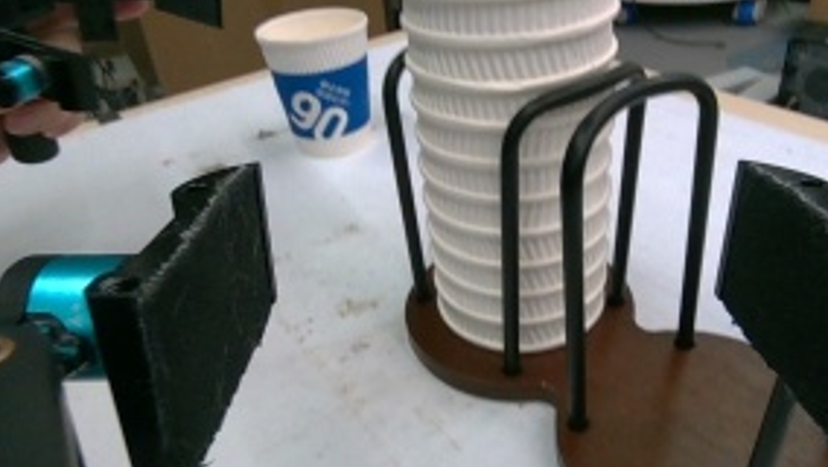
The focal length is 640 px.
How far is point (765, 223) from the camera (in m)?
0.101
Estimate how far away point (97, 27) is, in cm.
31.1
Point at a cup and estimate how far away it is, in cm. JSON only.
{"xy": [310, 53], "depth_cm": 42.7}
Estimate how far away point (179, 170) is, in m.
0.483
